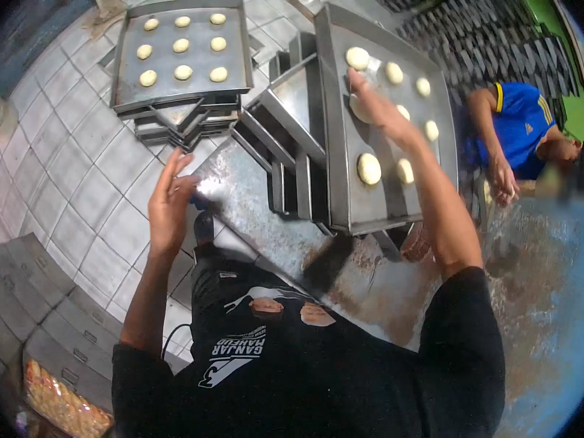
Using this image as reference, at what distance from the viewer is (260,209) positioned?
64.5cm

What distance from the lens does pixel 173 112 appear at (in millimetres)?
600

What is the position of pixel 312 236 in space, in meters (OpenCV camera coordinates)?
(0.069, 0.057, 0.733)

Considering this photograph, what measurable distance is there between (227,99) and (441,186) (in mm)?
830

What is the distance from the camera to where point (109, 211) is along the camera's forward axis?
3.294 ft

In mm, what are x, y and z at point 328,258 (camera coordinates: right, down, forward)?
(129, 136, 770)

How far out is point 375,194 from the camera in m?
0.423

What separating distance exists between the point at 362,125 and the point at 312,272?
0.512 metres

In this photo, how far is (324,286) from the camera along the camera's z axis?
784 millimetres

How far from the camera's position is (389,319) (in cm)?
100.4

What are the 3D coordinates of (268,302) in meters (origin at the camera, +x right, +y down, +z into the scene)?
(-0.040, 0.142, 0.362)

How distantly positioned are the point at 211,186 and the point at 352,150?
377mm

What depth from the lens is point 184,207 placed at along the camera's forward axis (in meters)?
0.307

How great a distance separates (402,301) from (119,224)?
1.630 metres

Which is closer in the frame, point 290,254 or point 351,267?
point 290,254

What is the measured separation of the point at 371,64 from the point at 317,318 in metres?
0.531

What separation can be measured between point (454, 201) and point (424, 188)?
0.056 meters

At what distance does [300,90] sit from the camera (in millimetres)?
395

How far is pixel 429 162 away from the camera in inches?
11.97
